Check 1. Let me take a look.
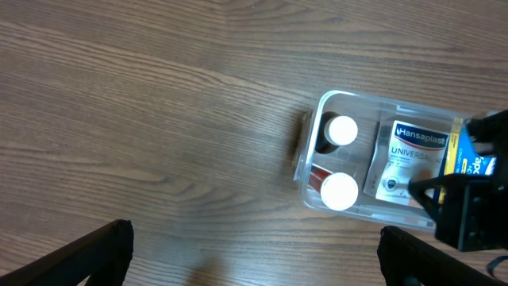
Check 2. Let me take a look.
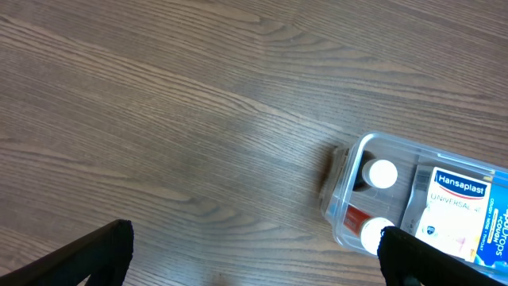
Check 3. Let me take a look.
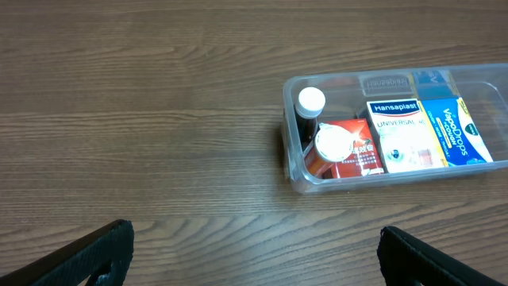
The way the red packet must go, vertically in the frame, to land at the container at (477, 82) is up.
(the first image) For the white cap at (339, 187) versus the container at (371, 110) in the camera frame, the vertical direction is down.
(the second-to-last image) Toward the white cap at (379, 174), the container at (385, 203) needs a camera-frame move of 2.5 inches left, 2.2 inches up and 4.5 inches back.
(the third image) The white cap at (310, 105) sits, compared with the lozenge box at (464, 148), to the left in the photo.
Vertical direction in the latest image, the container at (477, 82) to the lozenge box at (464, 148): down.
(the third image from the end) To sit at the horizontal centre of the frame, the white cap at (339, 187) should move left.
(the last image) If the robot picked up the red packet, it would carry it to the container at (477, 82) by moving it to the right in the frame.
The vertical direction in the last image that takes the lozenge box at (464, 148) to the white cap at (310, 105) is up.
